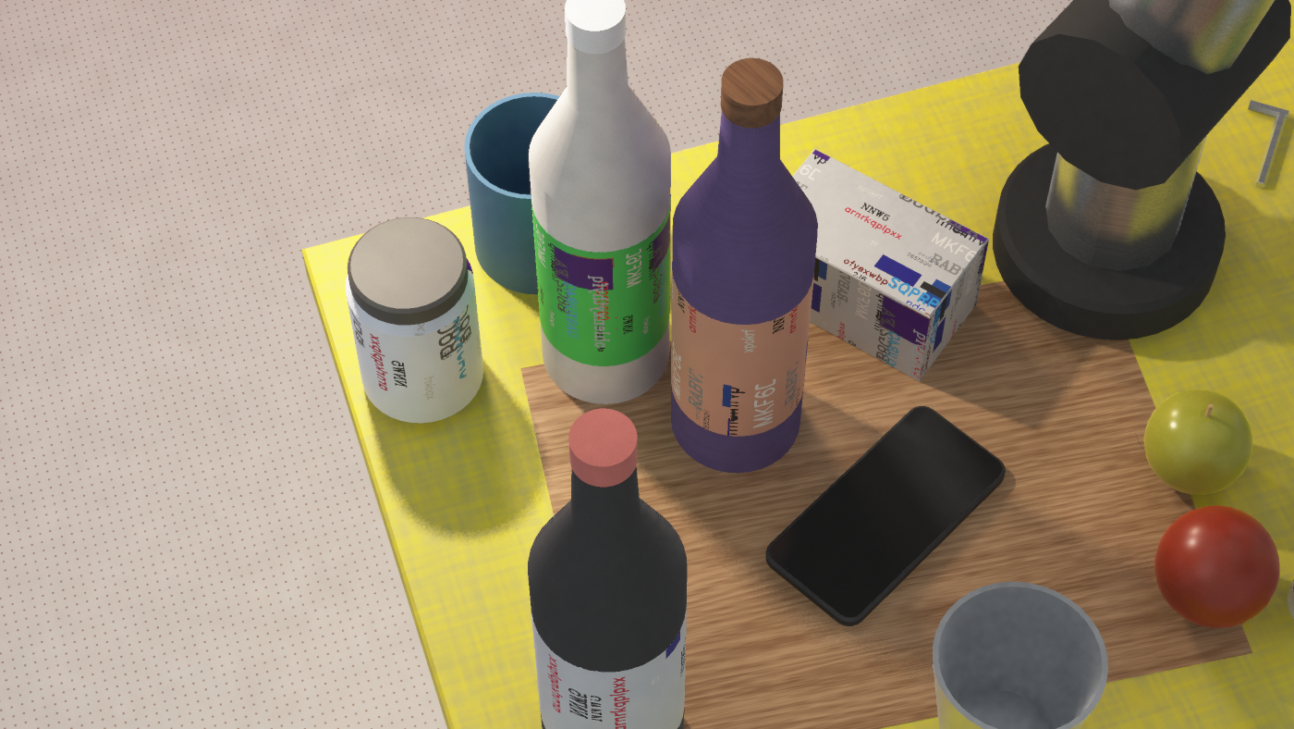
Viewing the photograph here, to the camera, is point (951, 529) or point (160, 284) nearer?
point (951, 529)

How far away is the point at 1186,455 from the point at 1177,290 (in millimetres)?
121

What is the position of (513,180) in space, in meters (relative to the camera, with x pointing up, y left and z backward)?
(0.113, 0.082, -1.493)

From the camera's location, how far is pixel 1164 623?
134.2cm

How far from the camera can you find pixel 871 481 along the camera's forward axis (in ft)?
4.540

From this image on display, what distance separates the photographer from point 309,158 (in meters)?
2.524

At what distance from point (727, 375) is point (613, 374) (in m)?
0.106

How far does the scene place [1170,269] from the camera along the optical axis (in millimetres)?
1433

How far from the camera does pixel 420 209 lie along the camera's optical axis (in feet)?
8.158

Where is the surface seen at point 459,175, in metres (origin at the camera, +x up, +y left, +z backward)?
(0.196, 0.194, -2.511)

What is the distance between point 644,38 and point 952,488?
1.316 meters

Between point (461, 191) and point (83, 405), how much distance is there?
0.442 m

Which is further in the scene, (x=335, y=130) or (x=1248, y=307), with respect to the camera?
(x=335, y=130)

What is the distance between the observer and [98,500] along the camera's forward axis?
7.530ft

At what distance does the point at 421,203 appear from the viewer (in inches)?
98.08

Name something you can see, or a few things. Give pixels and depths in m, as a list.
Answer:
- box (887, 266): 1.396 m
- bottle (608, 593): 1.116 m

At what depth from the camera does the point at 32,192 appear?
8.203ft

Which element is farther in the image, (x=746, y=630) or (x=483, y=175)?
(x=483, y=175)
